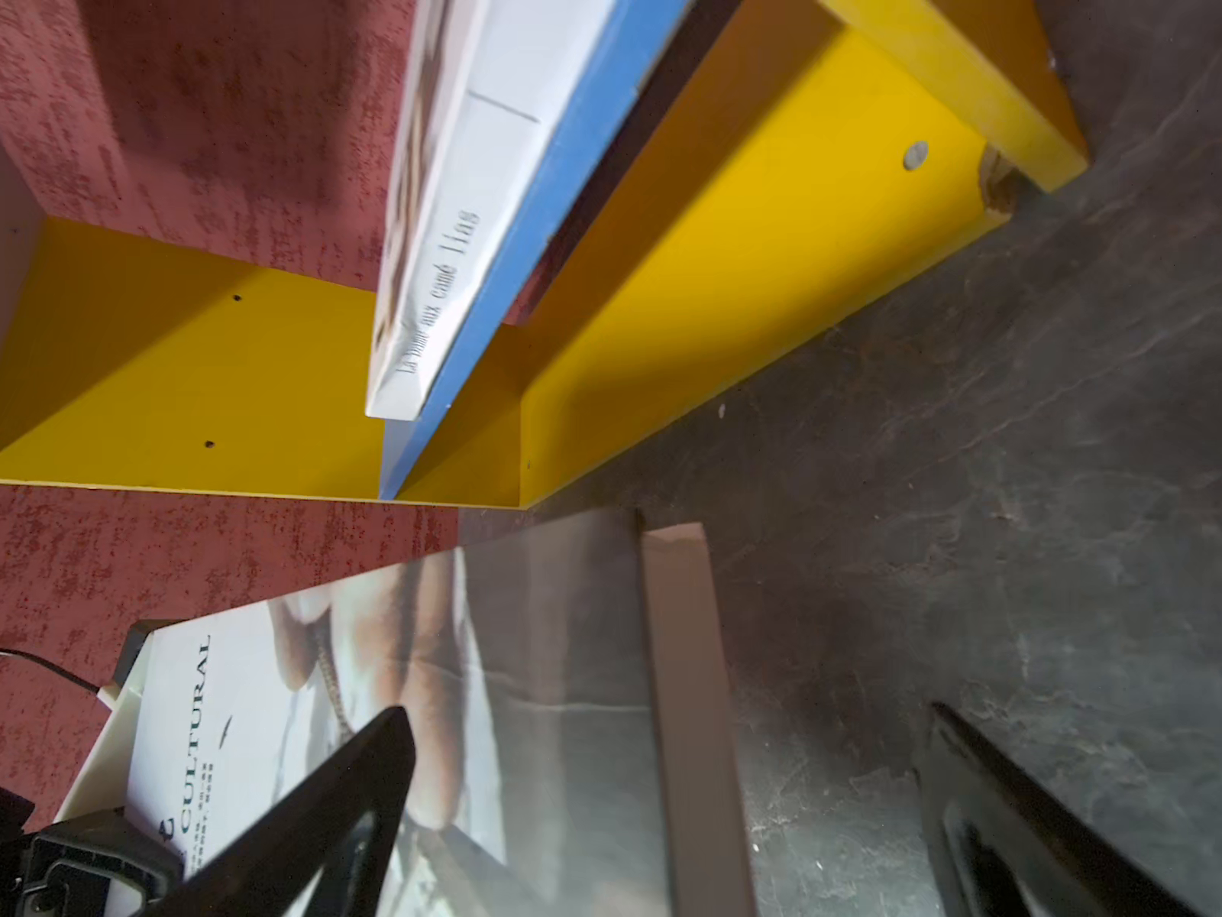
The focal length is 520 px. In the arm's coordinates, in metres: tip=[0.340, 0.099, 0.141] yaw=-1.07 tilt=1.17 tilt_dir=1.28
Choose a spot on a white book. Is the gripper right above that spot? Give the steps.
White book: at (499, 55)
Going straight down, the gripper lands at: (670, 740)
Error right in the picture ≈ -0.008 m
Error up in the picture ≈ 0.133 m
Picture right, in the arm's axes = (cos(yaw), sin(yaw)) = (cos(-1.07), sin(-1.07)) = (0.480, -0.877)
Picture up, in the arm's axes = (-sin(yaw), cos(yaw)) = (0.877, 0.480)
Move = error right × picture right + error up × picture up = -0.008 × (0.480, -0.877) + 0.133 × (0.877, 0.480) = (0.113, 0.071) m
Target = tip + move = (0.340, 0.099) + (0.113, 0.071) = (0.453, 0.170) m
Distance to move = √(0.113² + 0.071²) = 0.133 m
Lined up (within 0.02 m)? 0.133 ≥ 0.02, so no
